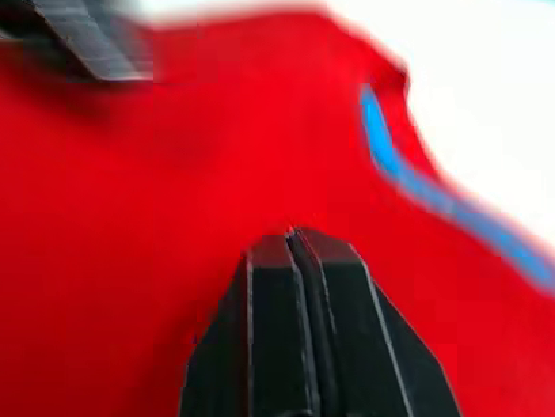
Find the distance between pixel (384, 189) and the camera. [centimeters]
14.3
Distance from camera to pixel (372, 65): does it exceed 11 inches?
no
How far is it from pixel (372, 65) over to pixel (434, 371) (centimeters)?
14.9
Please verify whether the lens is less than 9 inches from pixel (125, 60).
yes
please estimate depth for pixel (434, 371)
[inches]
2.4
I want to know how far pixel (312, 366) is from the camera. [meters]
0.060
